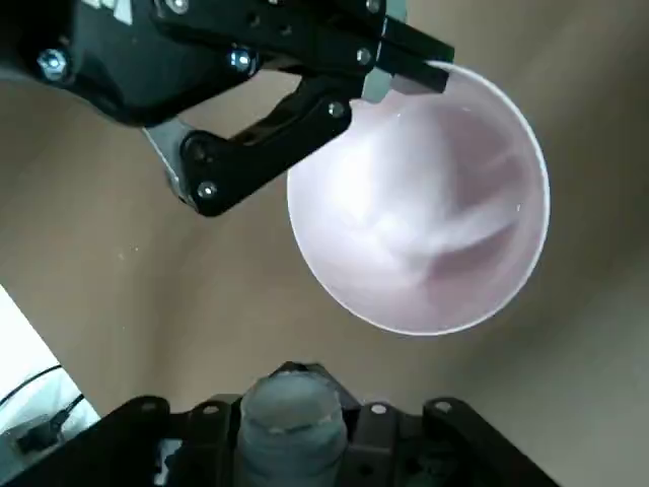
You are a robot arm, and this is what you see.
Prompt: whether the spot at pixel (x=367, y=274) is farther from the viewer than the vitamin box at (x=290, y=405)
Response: yes

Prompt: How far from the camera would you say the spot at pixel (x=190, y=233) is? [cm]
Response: 44.7cm.

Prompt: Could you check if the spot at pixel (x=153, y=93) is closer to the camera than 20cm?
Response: yes

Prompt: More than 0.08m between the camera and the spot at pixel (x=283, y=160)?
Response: yes

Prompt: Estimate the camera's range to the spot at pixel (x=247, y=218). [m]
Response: I'd say 0.423m.

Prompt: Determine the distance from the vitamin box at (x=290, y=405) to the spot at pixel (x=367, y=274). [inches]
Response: I get 4.8in.

